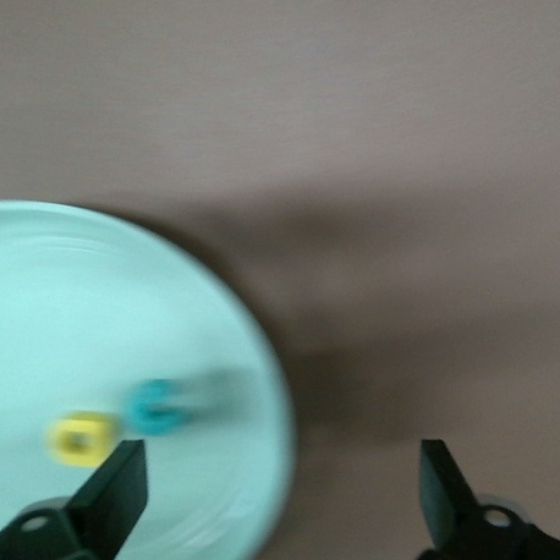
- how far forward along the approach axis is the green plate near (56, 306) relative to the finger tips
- Roughly 0.043 m ahead of the tips.
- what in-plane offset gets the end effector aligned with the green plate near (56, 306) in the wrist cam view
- 0.101 m to the left and 0.044 m up, roughly.
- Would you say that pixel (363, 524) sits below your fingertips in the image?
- Yes.
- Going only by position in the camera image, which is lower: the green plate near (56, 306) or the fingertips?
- The fingertips are lower in the camera image.
